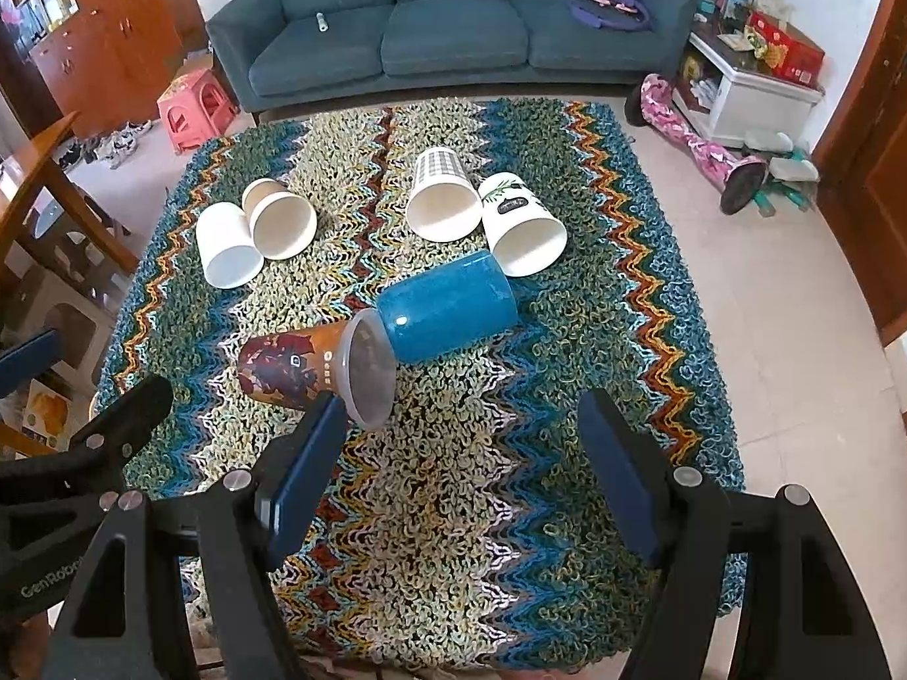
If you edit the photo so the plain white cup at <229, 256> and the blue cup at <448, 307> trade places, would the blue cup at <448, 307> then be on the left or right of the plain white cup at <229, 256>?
left

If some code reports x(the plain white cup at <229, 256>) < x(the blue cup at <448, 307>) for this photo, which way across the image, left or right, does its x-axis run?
right

